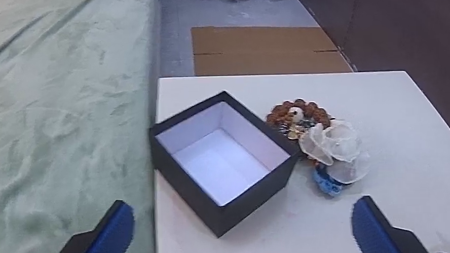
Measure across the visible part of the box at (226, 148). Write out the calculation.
Real size ≈ 11.9 cm
Opposite edges: (177, 192), (260, 119)
Size in the image = sqrt((260 - 177)^2 + (192 - 119)^2) = 111 px
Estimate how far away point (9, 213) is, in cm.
26.8
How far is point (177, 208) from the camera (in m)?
0.31
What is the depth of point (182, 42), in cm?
139.7
